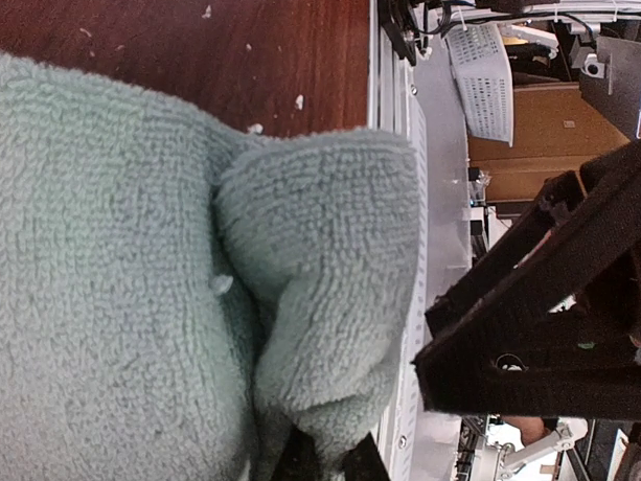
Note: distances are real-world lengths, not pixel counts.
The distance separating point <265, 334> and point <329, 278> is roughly 3 cm.
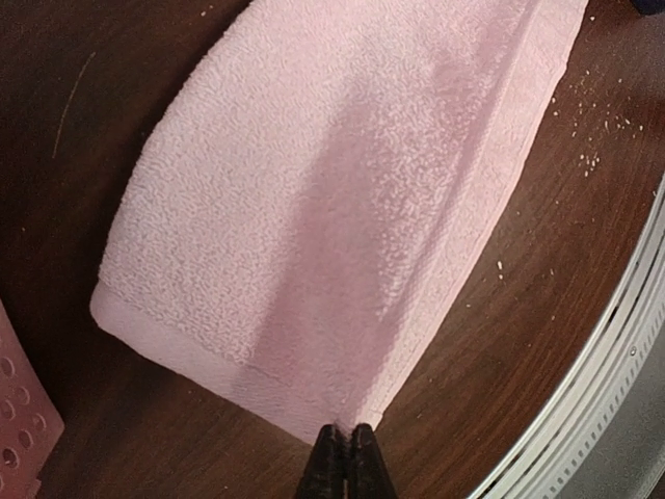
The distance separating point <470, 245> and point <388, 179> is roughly 6 cm.
